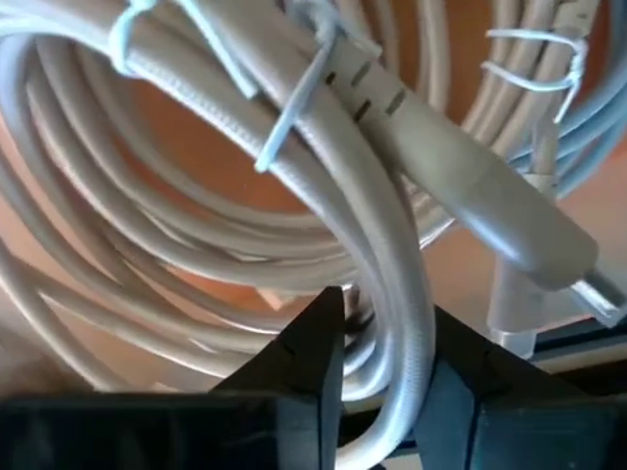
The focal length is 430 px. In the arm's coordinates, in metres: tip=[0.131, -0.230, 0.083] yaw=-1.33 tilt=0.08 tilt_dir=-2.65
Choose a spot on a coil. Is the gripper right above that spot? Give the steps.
Coil: at (401, 372)
Where the gripper would land: (366, 312)
Error right in the picture ≈ 0.004 m
Error up in the picture ≈ 0.007 m, ignoring height (the point only appears below the landing spot because of the viewpoint)
Picture right, in the arm's axes = (cos(yaw), sin(yaw)) = (cos(-1.33), sin(-1.33)) = (0.238, -0.971)
Picture up, in the arm's axes = (-sin(yaw), cos(yaw)) = (0.971, 0.238)
Move = error right · picture right + error up · picture up = 0.004 · (0.238, -0.971) + 0.007 · (0.971, 0.238) = (0.008, -0.002) m
Target = tip + move = (0.131, -0.230) + (0.008, -0.002) = (0.139, -0.232) m
Distance to move = √(0.008² + (-0.002)²) = 0.008 m
Lined up (within 0.02 m)? 0.008 < 0.02, so yes
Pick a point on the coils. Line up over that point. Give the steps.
Coils: at (169, 222)
Where the gripper would land: (366, 312)
Error right in the picture ≈ -0.059 m
Error up in the picture ≈ 0.013 m
Picture right, in the arm's axes = (cos(yaw), sin(yaw)) = (cos(-1.33), sin(-1.33)) = (0.238, -0.971)
Picture up, in the arm's axes = (-sin(yaw), cos(yaw)) = (0.971, 0.238)
Move = error right · picture right + error up · picture up = -0.059 · (0.238, -0.971) + 0.013 · (0.971, 0.238) = (-0.001, 0.060) m
Target = tip + move = (0.131, -0.230) + (-0.001, 0.060) = (0.130, -0.170) m
Distance to move = √((-0.001)² + 0.060²) = 0.060 m
Lined up already (within 0.02 m)? 0.060 ≥ 0.02, so no
